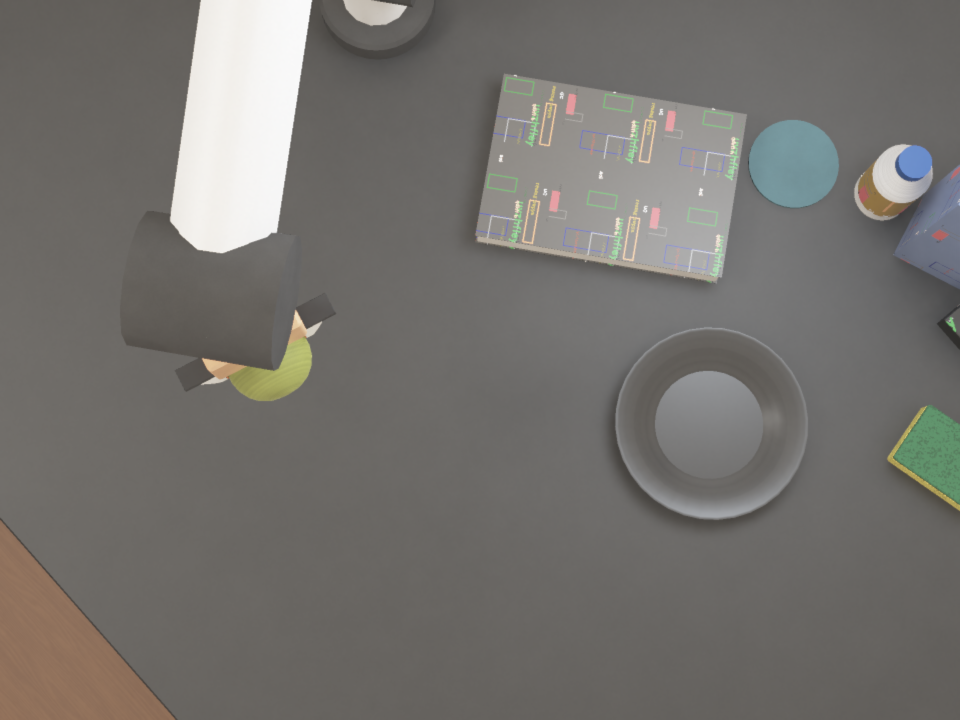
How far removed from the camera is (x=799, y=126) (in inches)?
60.44

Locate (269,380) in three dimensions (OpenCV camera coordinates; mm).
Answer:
(-160, 16, 1198)

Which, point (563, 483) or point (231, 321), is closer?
point (231, 321)

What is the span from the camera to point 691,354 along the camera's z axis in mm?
1497

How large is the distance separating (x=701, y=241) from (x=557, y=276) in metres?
0.141

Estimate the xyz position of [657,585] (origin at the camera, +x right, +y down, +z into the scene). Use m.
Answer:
(0.167, 0.212, 1.480)

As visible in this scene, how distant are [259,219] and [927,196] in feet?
2.584

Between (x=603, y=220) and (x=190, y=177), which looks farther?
(x=603, y=220)

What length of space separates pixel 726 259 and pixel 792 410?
15.9cm

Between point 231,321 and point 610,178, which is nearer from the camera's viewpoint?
point 231,321

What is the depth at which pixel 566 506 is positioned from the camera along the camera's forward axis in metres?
1.489

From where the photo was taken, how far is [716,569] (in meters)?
1.482

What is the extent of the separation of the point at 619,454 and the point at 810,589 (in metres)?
0.218

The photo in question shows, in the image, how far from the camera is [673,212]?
4.906ft

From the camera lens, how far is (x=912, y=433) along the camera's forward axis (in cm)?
147.2

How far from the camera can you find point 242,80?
3.052 feet

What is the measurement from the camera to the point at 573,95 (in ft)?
4.955
